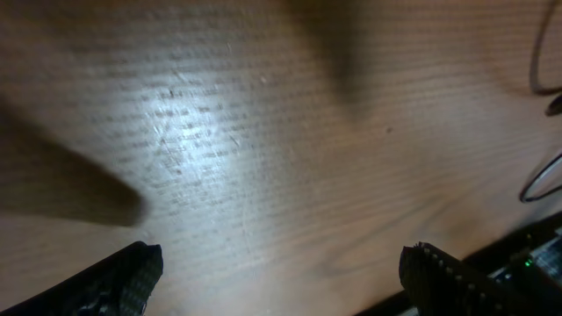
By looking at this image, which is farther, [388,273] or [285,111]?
[388,273]

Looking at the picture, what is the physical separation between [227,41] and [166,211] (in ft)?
0.21

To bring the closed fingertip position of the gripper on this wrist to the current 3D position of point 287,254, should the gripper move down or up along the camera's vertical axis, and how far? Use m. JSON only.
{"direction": "down", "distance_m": 0.021}

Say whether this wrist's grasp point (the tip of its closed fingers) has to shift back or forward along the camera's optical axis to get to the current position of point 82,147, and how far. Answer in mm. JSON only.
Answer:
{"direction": "back", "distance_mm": 21}

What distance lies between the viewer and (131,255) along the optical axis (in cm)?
8.6

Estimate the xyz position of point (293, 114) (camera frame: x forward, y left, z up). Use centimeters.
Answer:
(9.8, -0.4, 1.5)

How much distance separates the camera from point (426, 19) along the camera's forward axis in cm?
9.6

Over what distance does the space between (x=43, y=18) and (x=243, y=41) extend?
0.04 m

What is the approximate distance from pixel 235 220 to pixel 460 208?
0.689 ft

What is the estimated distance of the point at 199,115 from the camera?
8.3 cm

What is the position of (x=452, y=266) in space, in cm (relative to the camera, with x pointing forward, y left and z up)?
(7.7, -4.6, -3.0)

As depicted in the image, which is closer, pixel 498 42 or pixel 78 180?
pixel 78 180

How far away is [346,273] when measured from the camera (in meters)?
0.22

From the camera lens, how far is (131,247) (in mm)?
87

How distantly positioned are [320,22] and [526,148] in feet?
0.74

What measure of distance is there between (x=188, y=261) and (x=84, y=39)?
0.319 feet

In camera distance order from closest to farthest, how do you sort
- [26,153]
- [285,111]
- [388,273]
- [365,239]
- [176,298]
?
[26,153], [285,111], [176,298], [365,239], [388,273]

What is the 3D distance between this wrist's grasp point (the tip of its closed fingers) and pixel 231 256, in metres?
0.05

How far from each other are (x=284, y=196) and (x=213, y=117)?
53 mm

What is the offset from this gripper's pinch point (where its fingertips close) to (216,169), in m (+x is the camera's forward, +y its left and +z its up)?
(0.004, 0.022, 0.030)

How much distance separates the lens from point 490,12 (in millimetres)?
107

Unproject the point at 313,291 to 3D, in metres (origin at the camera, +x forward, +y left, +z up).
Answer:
(0.219, -0.023, -0.103)

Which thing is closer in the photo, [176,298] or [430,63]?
[430,63]

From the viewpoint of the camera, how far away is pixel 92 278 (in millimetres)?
69

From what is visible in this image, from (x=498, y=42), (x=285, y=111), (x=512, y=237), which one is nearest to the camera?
(x=285, y=111)

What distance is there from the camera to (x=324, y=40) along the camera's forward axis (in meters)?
0.09

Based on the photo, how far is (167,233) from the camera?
0.359 feet
